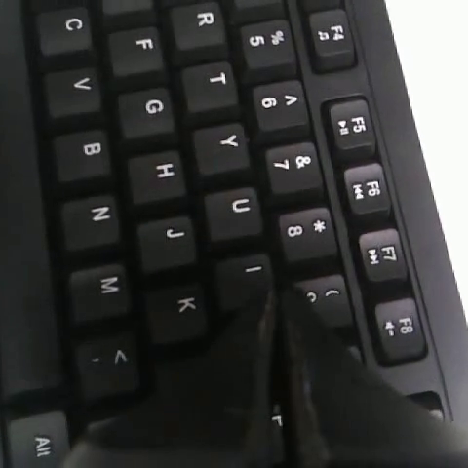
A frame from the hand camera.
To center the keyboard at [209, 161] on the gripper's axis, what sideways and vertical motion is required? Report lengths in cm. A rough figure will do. 2 to the left / 4 up
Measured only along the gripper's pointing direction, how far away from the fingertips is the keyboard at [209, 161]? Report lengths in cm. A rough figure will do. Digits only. 3
